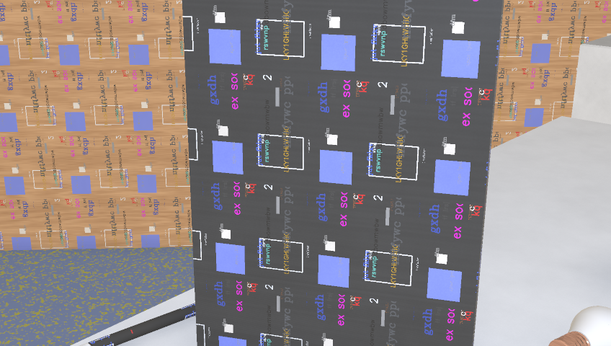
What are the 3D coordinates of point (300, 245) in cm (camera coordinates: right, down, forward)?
(-0.2, 3.8, 40.7)

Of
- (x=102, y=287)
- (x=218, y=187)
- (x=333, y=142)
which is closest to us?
(x=333, y=142)

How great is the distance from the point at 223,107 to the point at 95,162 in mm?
2414

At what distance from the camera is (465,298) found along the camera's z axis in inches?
15.43

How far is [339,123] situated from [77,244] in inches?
101.57

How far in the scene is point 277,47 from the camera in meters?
0.377

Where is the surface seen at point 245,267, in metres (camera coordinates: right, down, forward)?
(-0.033, 0.052, 0.420)

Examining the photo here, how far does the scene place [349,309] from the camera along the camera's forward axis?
0.411 meters

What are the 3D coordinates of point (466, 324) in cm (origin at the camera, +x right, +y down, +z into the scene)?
(8.3, 7.8, 39.6)

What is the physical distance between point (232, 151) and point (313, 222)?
2.22 inches

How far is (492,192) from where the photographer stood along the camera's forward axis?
2.361 ft

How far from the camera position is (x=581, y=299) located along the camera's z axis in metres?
0.521

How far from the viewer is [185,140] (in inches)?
106.27

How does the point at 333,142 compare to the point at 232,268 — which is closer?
the point at 333,142

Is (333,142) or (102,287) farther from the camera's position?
(102,287)

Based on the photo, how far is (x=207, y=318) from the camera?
1.434 ft

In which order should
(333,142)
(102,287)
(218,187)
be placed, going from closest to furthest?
1. (333,142)
2. (218,187)
3. (102,287)

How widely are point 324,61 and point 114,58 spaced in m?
2.338

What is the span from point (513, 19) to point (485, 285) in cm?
226.1

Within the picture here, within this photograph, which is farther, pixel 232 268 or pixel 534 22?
pixel 534 22

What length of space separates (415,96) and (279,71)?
0.068 metres

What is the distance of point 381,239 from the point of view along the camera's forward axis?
1.292 ft

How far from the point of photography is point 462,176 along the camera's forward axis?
0.372 meters
